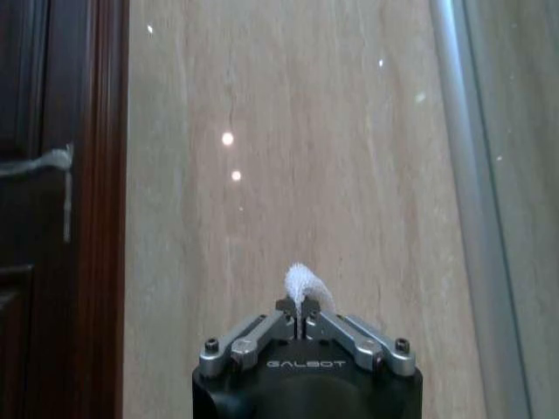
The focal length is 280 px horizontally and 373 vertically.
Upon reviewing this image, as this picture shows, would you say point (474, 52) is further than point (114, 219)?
Yes

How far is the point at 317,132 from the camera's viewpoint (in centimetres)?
43.1

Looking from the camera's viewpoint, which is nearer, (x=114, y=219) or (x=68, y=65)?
(x=114, y=219)

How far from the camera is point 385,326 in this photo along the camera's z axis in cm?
39.4

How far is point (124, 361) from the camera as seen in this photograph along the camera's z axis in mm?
360

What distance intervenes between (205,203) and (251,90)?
0.487 ft

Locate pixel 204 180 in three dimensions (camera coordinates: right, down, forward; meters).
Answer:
(-0.108, -0.036, 0.406)

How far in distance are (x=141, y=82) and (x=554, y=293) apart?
58.7cm

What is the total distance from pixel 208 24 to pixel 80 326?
364 mm

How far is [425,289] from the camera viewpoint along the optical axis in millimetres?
408

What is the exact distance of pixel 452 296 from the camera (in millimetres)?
410

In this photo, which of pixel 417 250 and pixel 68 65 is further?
pixel 68 65

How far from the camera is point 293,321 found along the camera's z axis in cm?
18.9

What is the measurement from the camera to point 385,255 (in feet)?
1.347

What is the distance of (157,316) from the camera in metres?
0.372

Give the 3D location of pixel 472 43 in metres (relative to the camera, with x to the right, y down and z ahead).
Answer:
(0.299, -0.198, 0.434)

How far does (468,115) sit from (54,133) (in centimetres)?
68.2

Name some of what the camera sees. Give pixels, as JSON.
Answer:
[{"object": "towel", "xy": [302, 283]}]
